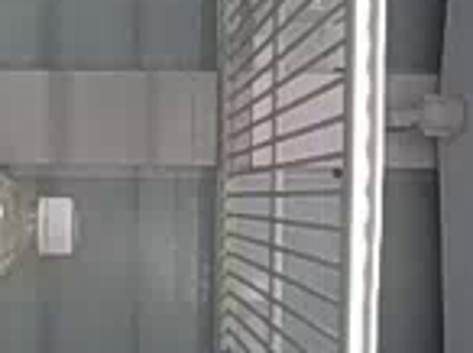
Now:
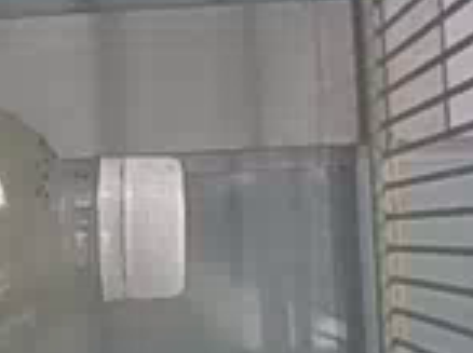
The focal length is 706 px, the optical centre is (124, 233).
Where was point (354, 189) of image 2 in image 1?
[213, 194]
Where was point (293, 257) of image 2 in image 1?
[171, 235]
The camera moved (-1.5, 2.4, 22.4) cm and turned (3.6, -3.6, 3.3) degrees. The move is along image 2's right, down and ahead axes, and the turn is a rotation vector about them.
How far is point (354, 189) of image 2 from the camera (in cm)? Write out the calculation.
Same point in image 1: (213, 194)
Lens distortion: small
Corrected for the turn = (213, 194) rotated by (-3.6, 3.6, -3.3) degrees = (257, 232)
Disparity in x = 257 − 354 = -97 px
Pixels from centre = 257 − 124 = 133 px
Depth = (focal length × move right − pixels from centre × move ahead) ÷ disparity = (706 × (-1.5) − 133 × 22.4) ÷ (-97) = (-1059 − 2979.2) ÷ (-97) = -4038.2 ÷ (-97) = 41.6 cm
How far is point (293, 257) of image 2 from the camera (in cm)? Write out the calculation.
Same point in image 1: (171, 235)
Lens distortion: small
Corrected for the turn = (171, 235) rotated by (-3.6, 3.6, -3.3) degrees = (217, 276)
Disparity in x = 217 − 293 = -76 px
Pixels from centre = 217 − 124 = 93 px
Depth = (focal length × move right − pixels from centre × move ahead) ÷ disparity = (706 × (-1.5) − 93 × 22.4) ÷ (-76) = (-1059 − 2083.2) ÷ (-76) = -3142.2 ÷ (-76) = 41.3 cm
